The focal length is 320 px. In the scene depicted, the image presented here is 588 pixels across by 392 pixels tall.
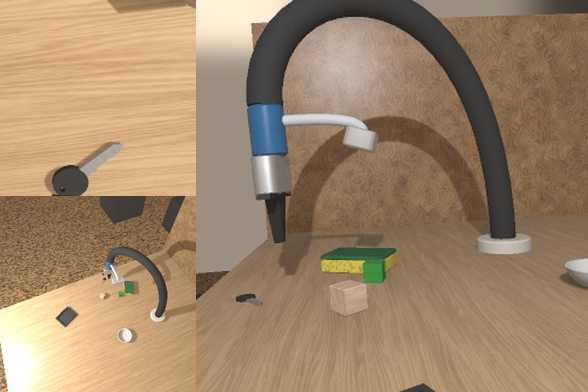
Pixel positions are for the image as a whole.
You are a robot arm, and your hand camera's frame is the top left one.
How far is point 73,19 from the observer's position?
173 mm

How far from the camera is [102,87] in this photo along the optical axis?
0.195m

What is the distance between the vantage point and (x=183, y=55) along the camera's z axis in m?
0.195

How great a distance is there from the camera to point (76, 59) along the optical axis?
0.184m
